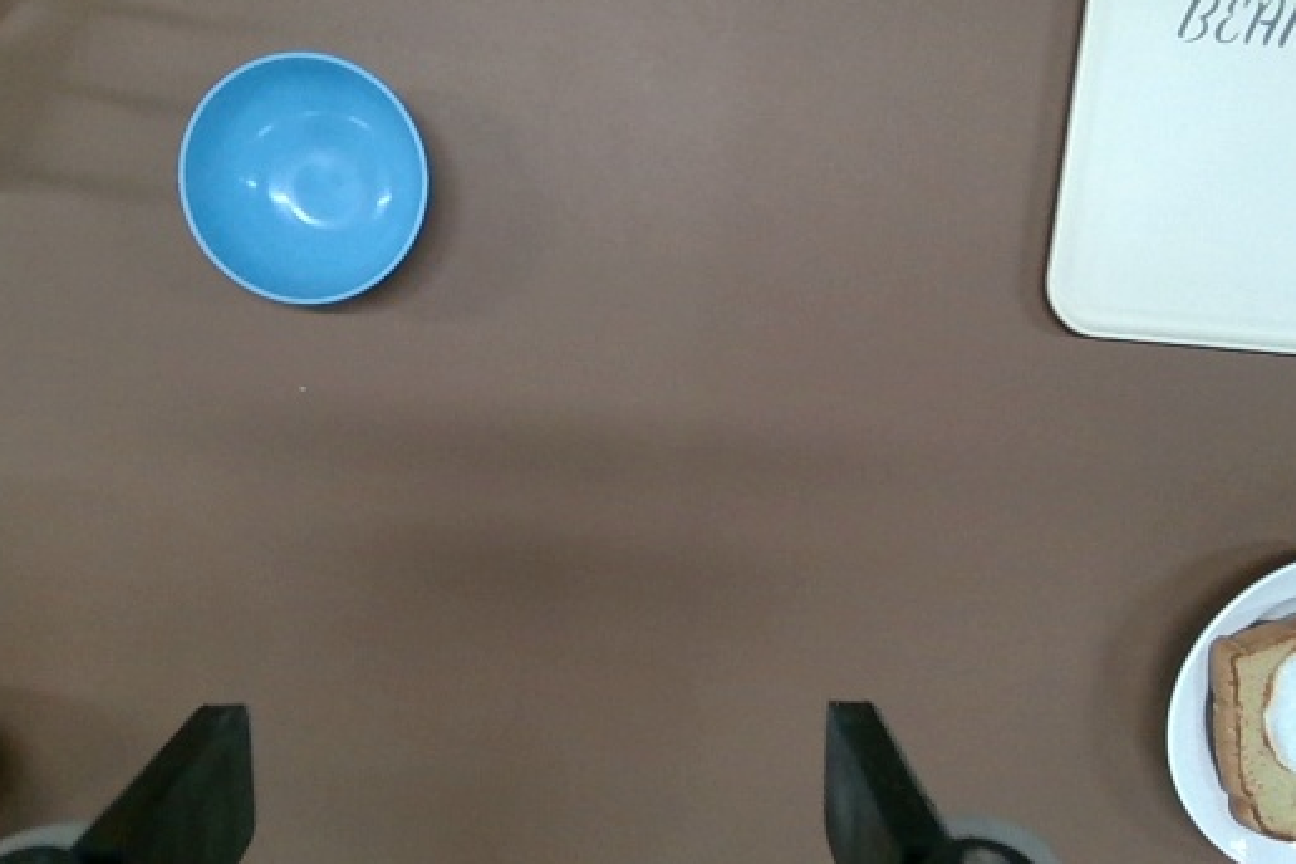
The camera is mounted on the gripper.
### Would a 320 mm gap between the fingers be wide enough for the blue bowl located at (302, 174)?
Yes

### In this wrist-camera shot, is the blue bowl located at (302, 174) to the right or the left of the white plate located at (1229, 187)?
left

